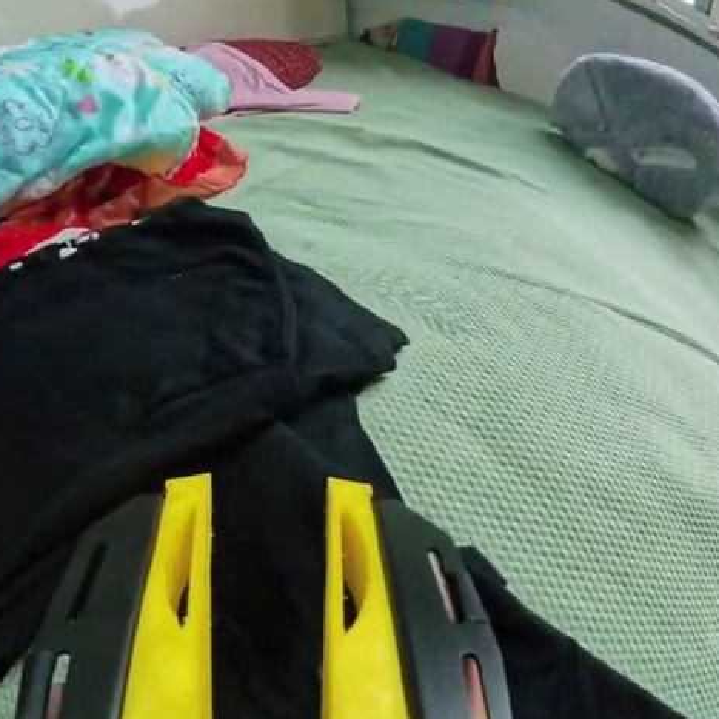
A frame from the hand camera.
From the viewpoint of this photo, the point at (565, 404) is 31.4 cm away.
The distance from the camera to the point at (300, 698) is 15.0 cm.
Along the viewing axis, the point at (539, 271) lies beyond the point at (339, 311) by 12.9 cm.
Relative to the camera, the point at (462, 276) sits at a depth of 40.7 cm.
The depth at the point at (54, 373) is 24.9 cm.
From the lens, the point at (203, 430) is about 20.8 cm away.
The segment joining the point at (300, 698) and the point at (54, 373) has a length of 25.9 cm.
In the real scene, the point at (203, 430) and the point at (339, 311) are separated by 14.1 cm, point to point.
